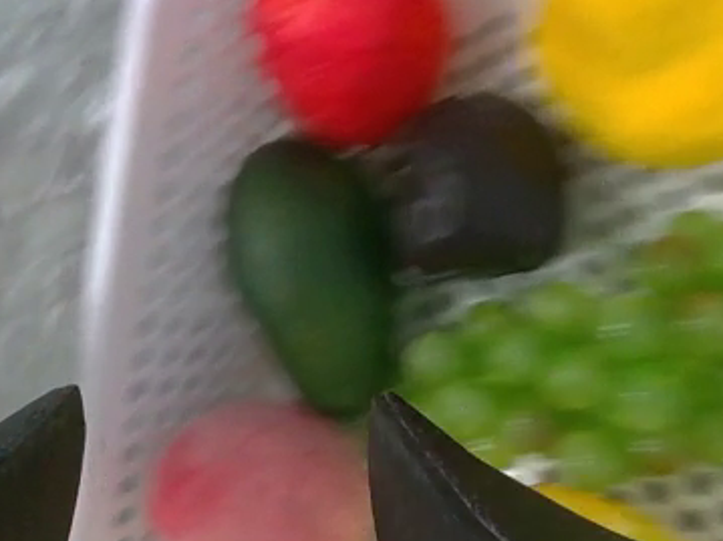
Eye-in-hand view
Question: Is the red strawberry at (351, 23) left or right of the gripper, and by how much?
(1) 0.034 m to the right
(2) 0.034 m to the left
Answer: 1

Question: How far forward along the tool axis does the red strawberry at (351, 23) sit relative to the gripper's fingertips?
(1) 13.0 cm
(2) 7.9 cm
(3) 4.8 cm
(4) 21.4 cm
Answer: 1

